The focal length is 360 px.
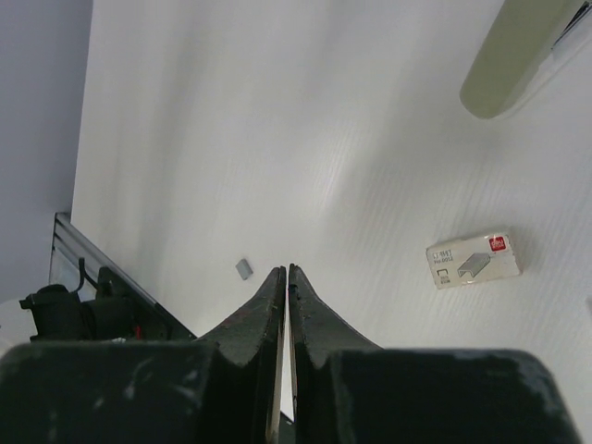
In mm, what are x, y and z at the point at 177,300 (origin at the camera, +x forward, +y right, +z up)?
(478, -157, -99)

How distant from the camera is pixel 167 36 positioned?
0.459 m

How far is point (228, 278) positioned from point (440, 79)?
29.0cm

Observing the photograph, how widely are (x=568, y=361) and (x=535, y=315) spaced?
3.1cm

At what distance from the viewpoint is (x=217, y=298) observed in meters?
0.428

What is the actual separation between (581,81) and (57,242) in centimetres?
81.7

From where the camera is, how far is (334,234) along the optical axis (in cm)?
32.5

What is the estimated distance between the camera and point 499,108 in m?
0.212

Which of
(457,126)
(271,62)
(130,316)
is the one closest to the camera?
(457,126)

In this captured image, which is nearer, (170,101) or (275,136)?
(275,136)

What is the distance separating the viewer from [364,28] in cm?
29.5

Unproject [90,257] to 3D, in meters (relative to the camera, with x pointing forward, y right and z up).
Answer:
(0.618, -0.353, -0.056)

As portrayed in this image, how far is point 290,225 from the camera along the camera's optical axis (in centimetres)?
35.4

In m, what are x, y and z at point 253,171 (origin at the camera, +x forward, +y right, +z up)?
(0.380, -0.044, 0.056)

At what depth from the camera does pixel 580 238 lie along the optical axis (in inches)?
8.59

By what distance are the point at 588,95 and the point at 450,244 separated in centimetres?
11.8

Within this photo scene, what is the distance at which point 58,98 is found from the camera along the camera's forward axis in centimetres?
63.8

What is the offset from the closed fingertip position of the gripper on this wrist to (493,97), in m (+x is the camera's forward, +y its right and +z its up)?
(0.058, 0.118, 0.094)

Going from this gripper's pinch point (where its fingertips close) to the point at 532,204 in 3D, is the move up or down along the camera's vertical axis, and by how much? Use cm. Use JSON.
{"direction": "up", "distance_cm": 3.3}

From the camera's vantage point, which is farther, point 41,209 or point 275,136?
point 41,209

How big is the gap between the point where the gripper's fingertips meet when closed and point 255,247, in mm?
239

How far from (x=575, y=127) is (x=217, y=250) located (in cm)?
34.3

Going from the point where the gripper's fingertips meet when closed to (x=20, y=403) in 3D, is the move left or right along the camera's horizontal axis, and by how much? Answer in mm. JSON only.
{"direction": "left", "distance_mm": 19}

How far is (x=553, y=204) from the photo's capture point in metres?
0.225

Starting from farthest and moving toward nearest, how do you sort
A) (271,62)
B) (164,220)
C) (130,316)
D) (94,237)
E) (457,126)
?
1. (94,237)
2. (130,316)
3. (164,220)
4. (271,62)
5. (457,126)

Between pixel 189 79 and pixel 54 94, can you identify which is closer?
pixel 189 79

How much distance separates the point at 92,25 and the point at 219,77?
1.114 feet
